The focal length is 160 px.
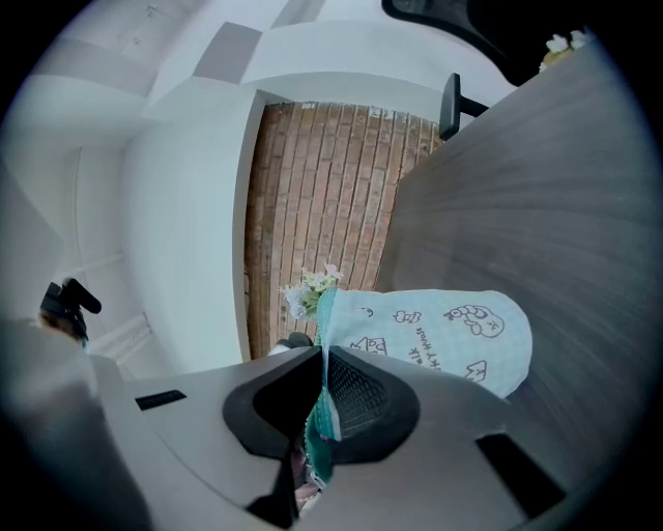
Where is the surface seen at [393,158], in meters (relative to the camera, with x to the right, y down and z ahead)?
(0.276, -0.465, 0.552)

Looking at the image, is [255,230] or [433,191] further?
[255,230]

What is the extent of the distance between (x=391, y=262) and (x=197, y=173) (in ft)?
3.193

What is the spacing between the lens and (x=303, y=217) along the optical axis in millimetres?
688

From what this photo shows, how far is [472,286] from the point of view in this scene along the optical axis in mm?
158

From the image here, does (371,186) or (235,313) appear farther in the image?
(235,313)

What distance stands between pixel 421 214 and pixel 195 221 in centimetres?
95.0

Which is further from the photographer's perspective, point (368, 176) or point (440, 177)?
point (368, 176)

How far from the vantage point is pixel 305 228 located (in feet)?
2.300

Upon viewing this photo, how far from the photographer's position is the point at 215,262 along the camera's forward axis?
67.4cm

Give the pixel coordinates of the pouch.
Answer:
(436, 333)

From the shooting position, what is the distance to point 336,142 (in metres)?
0.571

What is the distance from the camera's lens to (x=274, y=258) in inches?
30.19

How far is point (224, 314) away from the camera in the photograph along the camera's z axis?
0.757m

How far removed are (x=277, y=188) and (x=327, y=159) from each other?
0.265 m

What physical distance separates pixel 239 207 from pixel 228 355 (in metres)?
0.919

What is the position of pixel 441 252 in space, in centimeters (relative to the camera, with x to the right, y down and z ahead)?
(20.4, -2.9, 24.3)

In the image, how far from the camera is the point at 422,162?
0.358 m
